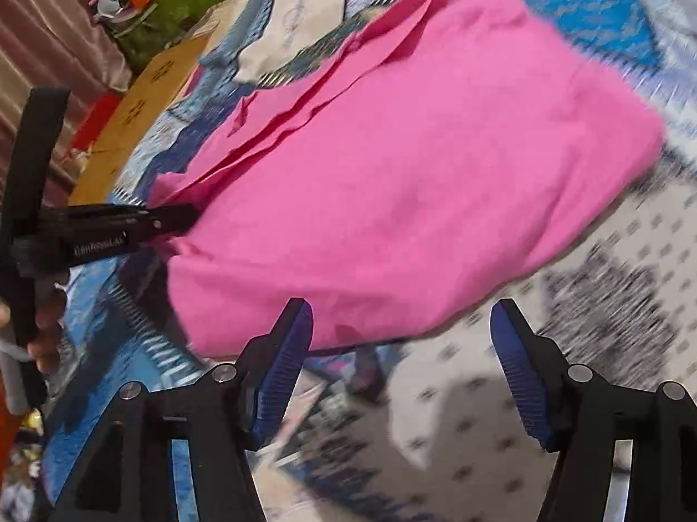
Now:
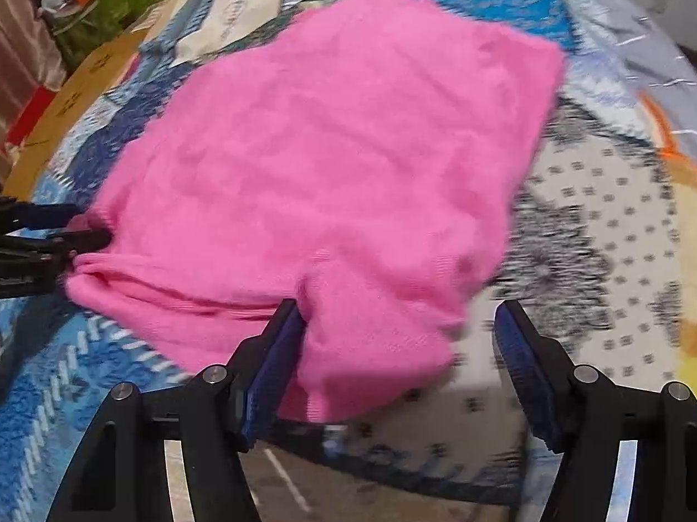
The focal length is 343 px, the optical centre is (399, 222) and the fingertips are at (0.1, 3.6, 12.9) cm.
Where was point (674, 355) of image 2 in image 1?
out of view
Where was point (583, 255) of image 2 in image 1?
[650, 323]
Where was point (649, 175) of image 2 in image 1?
out of view
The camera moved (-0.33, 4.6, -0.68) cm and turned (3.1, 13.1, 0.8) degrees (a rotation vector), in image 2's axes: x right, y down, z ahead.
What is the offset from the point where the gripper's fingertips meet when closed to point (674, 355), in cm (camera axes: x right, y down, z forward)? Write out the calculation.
Match in image 1: out of view, so can't triangulate
Depth by eye ~ 15.7 cm
Right of the camera ~ 18.0 cm
Down from the camera ~ 8.7 cm
From the fingertips = (right, down, depth) - fingertips = (18.0, 8.7, 15.7) - (0.1, 3.6, 12.9) = (17.9, 5.1, 2.8) cm
Is that point where the fingertips would close? no
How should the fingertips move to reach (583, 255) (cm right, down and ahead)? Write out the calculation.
Match in image 1: (650, 323)
Lens distortion: too large to triangulate
Depth by eye ~ 18.6 cm
Right of the camera ~ 11.2 cm
Down from the camera ~ 2.0 cm
From the fingertips = (right, down, depth) - fingertips = (11.2, 2.0, 18.6) - (0.1, 3.6, 12.9) = (11.1, -1.6, 5.7) cm
Is that point where the fingertips would close? no
